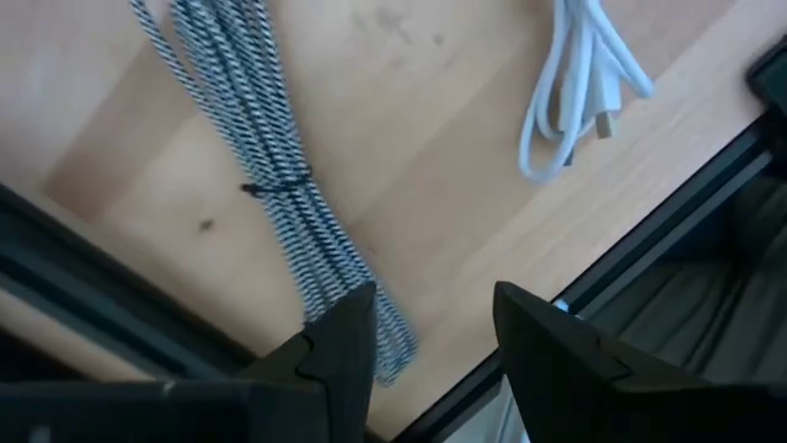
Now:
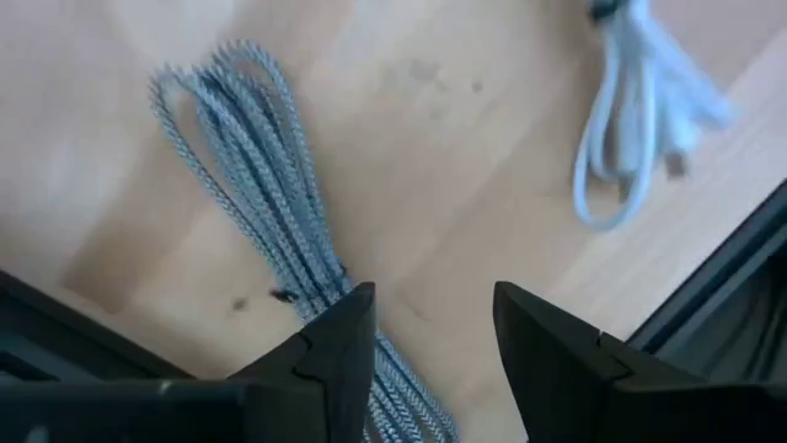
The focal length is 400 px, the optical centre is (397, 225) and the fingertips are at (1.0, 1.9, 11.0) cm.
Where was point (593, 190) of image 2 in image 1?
[536, 147]
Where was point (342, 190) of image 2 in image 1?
[317, 121]
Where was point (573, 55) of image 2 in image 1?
[529, 19]
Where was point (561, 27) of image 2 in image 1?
out of view
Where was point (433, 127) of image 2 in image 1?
[399, 75]
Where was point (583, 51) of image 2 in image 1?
[538, 17]
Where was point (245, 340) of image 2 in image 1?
[212, 256]
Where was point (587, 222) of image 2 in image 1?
[527, 175]
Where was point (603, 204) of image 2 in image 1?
[543, 161]
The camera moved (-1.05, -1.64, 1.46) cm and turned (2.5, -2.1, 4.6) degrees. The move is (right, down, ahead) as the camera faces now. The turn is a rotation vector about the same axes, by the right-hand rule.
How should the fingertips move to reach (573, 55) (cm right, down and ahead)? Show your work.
Match in image 1: (529, 19)
Lens distortion: small
Corrected for the turn = (529, 19) rotated by (-2.5, 2.1, -4.6) degrees = (526, 28)
Shift in x = 526 - 573 = -47 px
Pixels from centre = 526 - 397 = 129 px
Depth = (focal length × move right - pixels from centre × move ahead) / shift = (400 × (-1.05) - 129 × 1.46) / (-47) = (-420 - 188.34) / (-47) = -608.34 / (-47) = 12.9 cm
Right of the camera = (x - centre x) × depth / focal length = (573 - 397) × 12.9 / 400 = 5.7 cm
Down from the camera = (y - centre y) × depth / focal length = (55 - 225) × 12.9 / 400 = -5.5 cm
Offset = (right, down, depth) - fingertips = (5.7, -5.5, 12.9) - (1.0, 1.9, 11.0) = (4.7, -7.4, 1.9) cm
Between the fingers? no
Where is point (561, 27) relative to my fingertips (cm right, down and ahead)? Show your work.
Match in image 1: out of view, so can't triangulate
Depth by eye ≈ 13.0 cm
Right of the camera = (x - centre x) × depth / focal length = (561 - 397) × 13.0 / 400 = 5.3 cm
Down from the camera = (y - centre y) × depth / focal length = (27 - 225) × 13.0 / 400 = -6.4 cm
Offset = (right, down, depth) - fingertips = (5.3, -6.4, 13.0) - (1.0, 1.9, 11.0) = (4.3, -8.3, 2.0) cm
Between the fingers? no
